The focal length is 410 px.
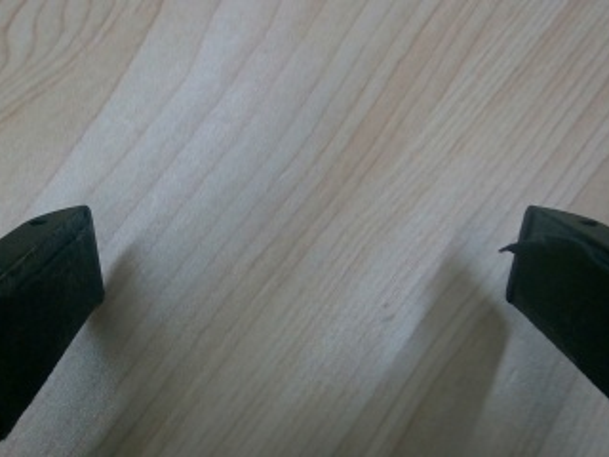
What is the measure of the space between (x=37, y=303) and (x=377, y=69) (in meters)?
0.104

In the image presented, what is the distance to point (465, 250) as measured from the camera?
0.105m

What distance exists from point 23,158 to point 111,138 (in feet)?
0.074

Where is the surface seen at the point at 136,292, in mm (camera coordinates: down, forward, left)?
(15, 94, 39)

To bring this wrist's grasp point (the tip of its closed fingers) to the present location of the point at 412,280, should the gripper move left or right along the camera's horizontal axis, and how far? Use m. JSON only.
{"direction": "right", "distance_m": 0.023}

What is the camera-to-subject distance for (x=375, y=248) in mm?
103

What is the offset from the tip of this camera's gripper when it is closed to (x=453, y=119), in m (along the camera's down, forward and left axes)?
(-0.037, 0.004, -0.039)

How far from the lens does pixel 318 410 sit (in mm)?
90

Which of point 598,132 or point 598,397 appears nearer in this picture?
point 598,397

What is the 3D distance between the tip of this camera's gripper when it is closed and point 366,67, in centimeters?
5.5

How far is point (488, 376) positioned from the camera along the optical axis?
0.096m

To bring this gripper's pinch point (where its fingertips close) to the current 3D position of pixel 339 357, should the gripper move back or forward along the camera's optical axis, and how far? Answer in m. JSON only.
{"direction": "back", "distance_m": 0.019}

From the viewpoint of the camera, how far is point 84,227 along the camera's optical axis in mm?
76

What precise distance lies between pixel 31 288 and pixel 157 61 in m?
0.078

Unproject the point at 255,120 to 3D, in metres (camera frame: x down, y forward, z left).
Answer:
(-0.029, 0.111, 0.013)

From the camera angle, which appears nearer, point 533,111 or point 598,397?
point 598,397

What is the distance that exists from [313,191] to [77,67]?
0.075 meters

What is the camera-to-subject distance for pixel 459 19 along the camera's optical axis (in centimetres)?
12.9

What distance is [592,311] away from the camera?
0.231ft

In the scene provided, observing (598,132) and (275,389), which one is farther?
(598,132)

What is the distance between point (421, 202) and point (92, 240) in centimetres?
7.8

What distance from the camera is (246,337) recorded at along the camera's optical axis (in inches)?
3.66

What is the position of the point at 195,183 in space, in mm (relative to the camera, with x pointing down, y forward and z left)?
(-11, 103, 28)

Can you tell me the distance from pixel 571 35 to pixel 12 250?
15.8 cm

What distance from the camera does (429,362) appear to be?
96mm
